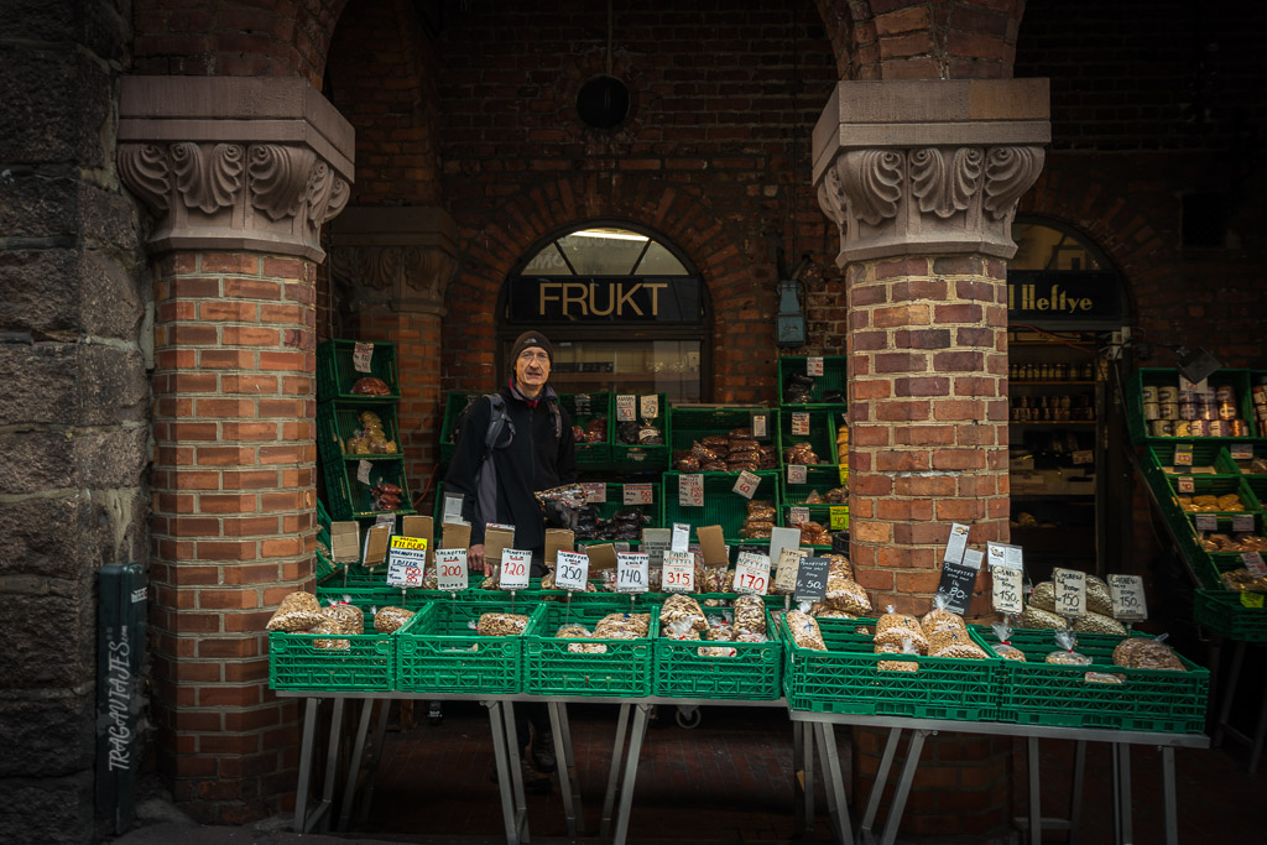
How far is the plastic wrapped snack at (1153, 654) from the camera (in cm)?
297.1
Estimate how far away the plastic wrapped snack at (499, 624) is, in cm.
347.1
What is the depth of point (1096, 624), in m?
3.475
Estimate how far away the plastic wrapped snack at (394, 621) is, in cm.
353.4
